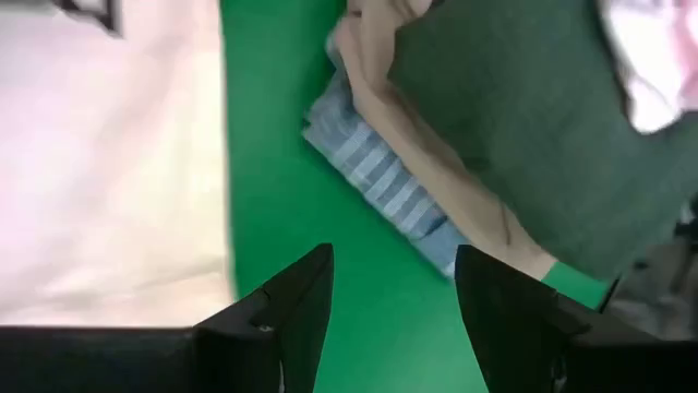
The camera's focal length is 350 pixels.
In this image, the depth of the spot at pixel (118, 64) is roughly 19 centimeters.
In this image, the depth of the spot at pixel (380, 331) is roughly 25 centimeters.
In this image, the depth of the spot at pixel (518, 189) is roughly 19 centimeters.
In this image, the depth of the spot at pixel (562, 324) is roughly 6 centimeters.
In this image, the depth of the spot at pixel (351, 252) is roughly 25 centimeters.
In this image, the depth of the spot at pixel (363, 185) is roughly 23 centimeters.
